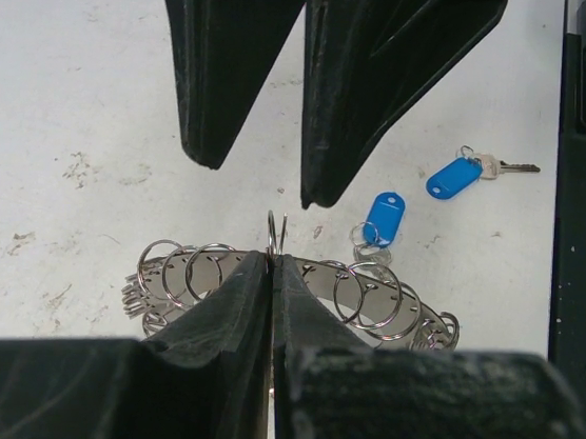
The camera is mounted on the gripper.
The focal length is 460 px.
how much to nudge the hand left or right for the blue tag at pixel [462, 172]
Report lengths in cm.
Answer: 13.6 centimeters to the right.
